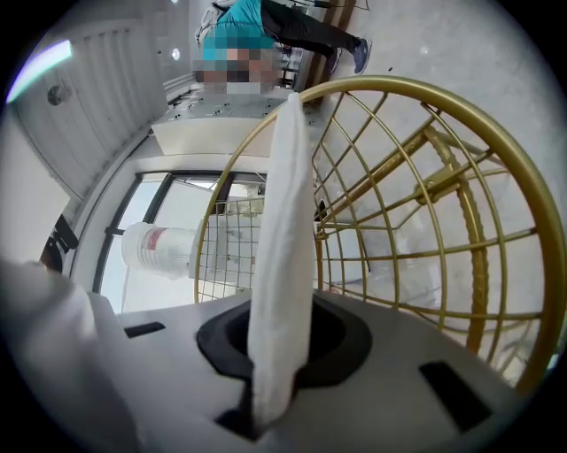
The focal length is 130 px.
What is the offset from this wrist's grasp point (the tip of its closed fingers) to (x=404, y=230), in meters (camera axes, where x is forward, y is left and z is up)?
(0.357, -0.510, 0.021)

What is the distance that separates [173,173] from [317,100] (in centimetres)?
206.6

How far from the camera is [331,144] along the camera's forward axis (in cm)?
107.0

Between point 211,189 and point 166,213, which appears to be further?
point 211,189

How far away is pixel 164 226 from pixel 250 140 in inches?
62.73

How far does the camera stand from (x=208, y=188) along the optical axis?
5.313 ft

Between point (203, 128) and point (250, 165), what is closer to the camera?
point (203, 128)

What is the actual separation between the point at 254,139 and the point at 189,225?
1137 millimetres

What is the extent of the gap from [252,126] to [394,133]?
112.1 centimetres

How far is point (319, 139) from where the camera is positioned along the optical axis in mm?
1159

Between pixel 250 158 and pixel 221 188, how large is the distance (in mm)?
472

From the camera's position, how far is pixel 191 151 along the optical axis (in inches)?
46.91

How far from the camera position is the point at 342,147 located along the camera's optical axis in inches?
35.99

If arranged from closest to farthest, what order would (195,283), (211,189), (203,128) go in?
1. (195,283)
2. (203,128)
3. (211,189)

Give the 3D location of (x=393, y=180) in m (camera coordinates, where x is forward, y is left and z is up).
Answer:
(0.507, -0.495, 0.195)

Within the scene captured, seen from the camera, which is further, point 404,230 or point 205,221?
point 404,230

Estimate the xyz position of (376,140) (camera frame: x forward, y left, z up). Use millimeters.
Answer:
(585, -490, 457)

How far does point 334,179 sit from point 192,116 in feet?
4.743

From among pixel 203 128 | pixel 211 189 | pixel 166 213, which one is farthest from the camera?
pixel 211 189

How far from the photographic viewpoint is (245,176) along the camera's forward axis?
1.568 meters

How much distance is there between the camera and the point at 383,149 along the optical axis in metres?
0.546

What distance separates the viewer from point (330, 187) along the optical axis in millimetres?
982

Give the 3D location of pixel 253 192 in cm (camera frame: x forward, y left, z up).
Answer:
(169.6, 43.6, 40.1)

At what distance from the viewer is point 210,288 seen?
0.965 metres

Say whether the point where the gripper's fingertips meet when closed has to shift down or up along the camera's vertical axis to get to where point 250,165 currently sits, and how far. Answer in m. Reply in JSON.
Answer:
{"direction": "up", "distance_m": 0.719}

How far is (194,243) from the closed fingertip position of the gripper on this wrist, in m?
0.549

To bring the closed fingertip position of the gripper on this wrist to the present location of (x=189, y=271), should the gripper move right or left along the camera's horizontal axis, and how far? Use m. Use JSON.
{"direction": "left", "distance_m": 0.382}
